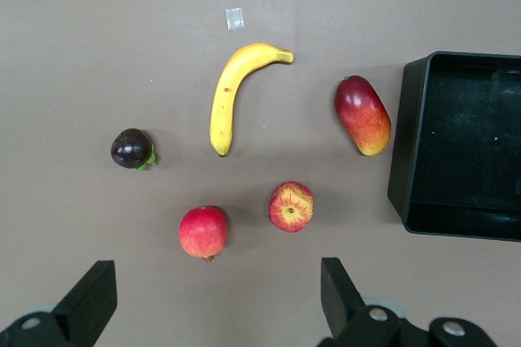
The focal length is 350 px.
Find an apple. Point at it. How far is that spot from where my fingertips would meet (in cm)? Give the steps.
Where the fingertips would meet: pixel (220, 266), depth ≈ 16.4 cm
Apple: pixel (290, 208), depth ≈ 50.8 cm
Forward = object depth - fingertip depth = 50.8 - 16.4 = 34.4 cm
Right of the fingertips ≈ 8.0 cm
Down from the fingertips ≈ 4.4 cm
Straight-line distance = √(forward² + right² + down²) = √(34.4² + 8.0² + 4.4²) = 35.6 cm
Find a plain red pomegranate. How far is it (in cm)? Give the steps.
Location: (202, 230)
Edge pixels: (203, 207), (203, 257)
Span in the image = 257 - 207 = 50 px
Actual span ≈ 7.6 cm
Depth = focal length × actual span / span in the image = 350 × 7.6 / 50 = 53.2 cm
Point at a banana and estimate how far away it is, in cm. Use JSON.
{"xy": [256, 55], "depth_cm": 50.5}
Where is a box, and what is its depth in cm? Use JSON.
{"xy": [458, 184], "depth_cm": 54.8}
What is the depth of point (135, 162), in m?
0.535
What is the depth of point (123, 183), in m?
0.589
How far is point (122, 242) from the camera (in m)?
0.608
